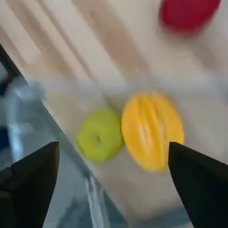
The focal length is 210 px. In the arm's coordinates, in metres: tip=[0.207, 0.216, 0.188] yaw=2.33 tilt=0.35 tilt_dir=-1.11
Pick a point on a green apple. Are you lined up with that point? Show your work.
Green apple: pixel (100, 134)
Where the gripper would land: (145, 99)
Error right in the picture ≈ -0.051 m
Error up in the picture ≈ -0.044 m
Picture right, in the arm's axes = (cos(yaw), sin(yaw)) = (cos(2.33), sin(2.33)) = (-0.688, 0.725)
Picture up, in the arm's axes = (-sin(yaw), cos(yaw)) = (-0.725, -0.688)
Move = error right × picture right + error up × picture up = -0.051 × (-0.688, 0.725) + (-0.044) × (-0.725, -0.688) = (0.067, -0.007) m
New position = tip + move = (0.207, 0.216) + (0.067, -0.007) = (0.274, 0.209) m
Distance to move = √(0.067² + (-0.007)²) = 0.067 m
Lined up (within 0.02 m)? 0.067 ≥ 0.02, so no
